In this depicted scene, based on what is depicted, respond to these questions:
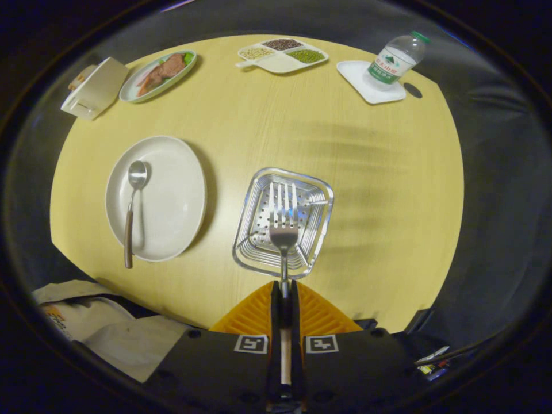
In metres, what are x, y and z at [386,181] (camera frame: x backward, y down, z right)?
(-0.265, -0.050, 0.178)

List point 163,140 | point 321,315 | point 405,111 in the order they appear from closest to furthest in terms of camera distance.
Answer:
1. point 321,315
2. point 163,140
3. point 405,111

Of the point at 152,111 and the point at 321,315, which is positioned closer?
the point at 321,315

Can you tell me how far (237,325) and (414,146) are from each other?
38.9 cm

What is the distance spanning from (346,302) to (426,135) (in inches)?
15.75

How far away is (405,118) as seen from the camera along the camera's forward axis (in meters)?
0.263

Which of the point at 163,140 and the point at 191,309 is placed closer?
the point at 163,140

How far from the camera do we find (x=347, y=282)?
0.265m

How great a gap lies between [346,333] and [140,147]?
14.34 inches

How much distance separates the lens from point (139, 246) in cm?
25.7

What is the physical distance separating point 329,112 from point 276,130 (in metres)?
0.098

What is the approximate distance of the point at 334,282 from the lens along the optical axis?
0.871 feet

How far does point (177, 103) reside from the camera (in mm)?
278

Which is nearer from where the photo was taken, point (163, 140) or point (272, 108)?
point (163, 140)

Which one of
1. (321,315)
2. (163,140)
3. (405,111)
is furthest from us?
(405,111)

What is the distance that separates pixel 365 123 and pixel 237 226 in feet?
0.940

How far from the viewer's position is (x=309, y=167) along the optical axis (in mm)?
270

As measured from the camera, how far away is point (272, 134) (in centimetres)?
27.3

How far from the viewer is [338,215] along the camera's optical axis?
26.7cm

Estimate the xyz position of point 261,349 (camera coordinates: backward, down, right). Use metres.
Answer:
(-0.056, 0.067, -0.007)

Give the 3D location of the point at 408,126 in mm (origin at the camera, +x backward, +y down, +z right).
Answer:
(-263, -181, 248)

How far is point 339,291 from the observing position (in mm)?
265

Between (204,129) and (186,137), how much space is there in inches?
1.44
